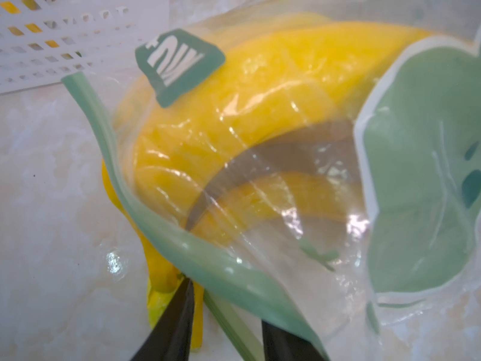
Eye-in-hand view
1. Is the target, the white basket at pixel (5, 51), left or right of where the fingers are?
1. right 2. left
2
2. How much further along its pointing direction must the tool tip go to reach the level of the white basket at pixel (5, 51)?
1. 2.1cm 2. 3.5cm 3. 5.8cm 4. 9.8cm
4
